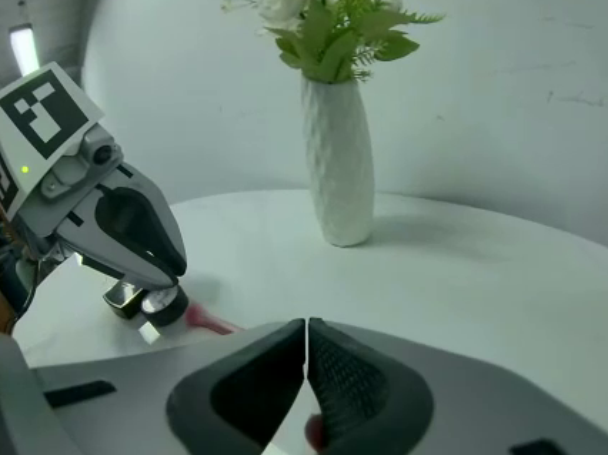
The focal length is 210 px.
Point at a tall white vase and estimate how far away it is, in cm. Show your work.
Pixel: (337, 141)
Opposite edges: (307, 163), (371, 157)
Span in the image = √((371 - 307)² + (163 - 157)²) = 64 px
Physical span ≈ 6.4 cm
Distance = focal length × physical span / span in the image = 210 × 6.4 / 64 = 21.0 cm
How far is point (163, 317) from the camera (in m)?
0.172
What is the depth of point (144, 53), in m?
0.631
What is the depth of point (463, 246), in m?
0.210
